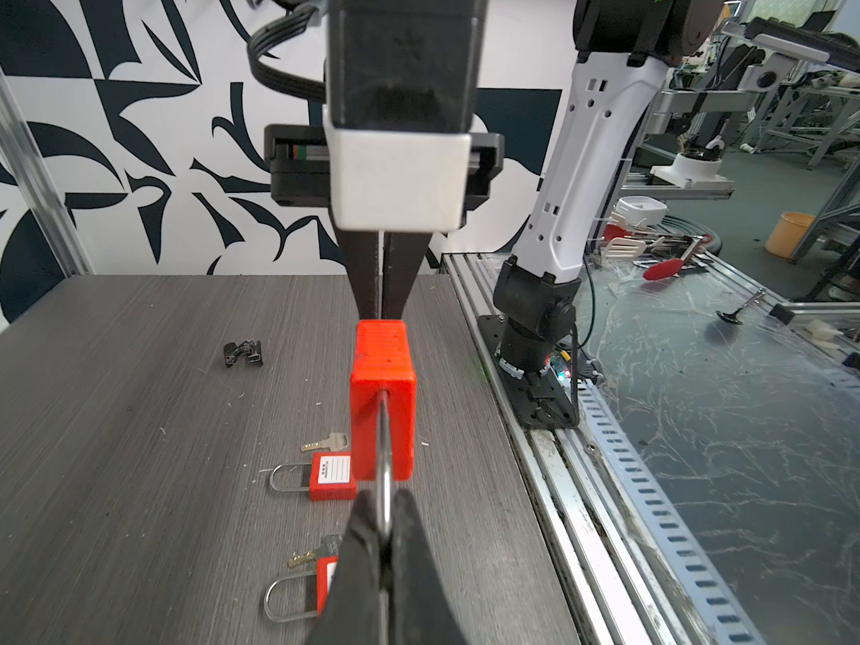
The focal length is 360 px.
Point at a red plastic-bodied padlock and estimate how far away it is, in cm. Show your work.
Pixel: (384, 370)
Endpoints: (350, 399), (415, 400)
Apparent span = √((415 - 350)² + (400 - 399)²) = 65 px
Real span ≈ 2.0 cm
Distance = focal length · real span / apparent span = 360 · 2.0 / 65 = 11.1 cm
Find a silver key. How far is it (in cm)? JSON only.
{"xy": [337, 442], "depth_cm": 40.4}
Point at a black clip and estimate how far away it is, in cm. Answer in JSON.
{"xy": [247, 348], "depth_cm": 50.2}
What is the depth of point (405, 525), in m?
0.078
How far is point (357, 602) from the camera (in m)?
0.061
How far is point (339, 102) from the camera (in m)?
0.071
